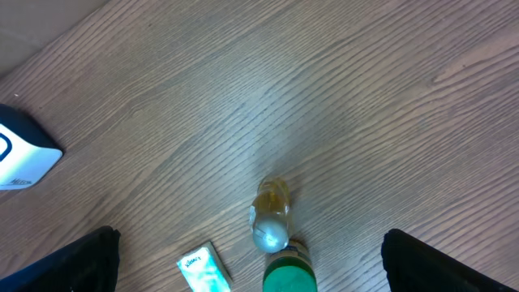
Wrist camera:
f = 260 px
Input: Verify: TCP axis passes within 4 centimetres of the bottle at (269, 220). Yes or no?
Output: No
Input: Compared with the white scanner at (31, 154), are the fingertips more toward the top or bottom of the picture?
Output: The fingertips are nearer the bottom of the picture than the white scanner at (31, 154).
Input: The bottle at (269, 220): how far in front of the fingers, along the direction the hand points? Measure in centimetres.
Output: 11.1 centimetres from the fingertips.
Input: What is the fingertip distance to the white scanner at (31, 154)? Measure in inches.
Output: approx 16.7 inches
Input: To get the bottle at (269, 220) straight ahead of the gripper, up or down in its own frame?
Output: Move the gripper down.
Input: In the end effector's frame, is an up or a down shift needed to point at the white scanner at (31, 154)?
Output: Shift down.
